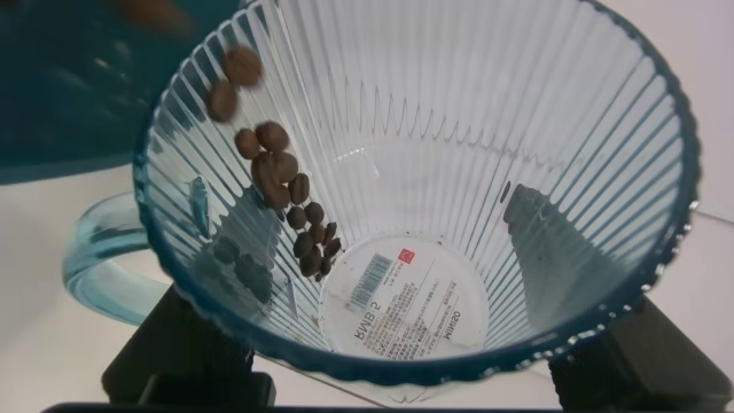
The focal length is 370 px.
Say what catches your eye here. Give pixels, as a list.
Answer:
- cup (424, 195)

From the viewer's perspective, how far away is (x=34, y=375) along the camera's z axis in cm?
22.7

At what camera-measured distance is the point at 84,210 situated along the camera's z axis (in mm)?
217

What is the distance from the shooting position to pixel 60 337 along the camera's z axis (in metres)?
0.235

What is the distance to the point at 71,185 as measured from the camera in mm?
204

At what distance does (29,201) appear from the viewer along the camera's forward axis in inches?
7.31

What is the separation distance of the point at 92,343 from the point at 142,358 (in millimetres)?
256

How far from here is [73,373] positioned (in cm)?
25.6

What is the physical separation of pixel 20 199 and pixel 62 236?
0.036 metres

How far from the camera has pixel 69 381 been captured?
0.255 m

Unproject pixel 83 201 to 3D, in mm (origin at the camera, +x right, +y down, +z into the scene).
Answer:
(-164, -5, 215)

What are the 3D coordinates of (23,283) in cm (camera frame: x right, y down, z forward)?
(-18.3, 3.9, 19.8)

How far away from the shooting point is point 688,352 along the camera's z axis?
6.9cm
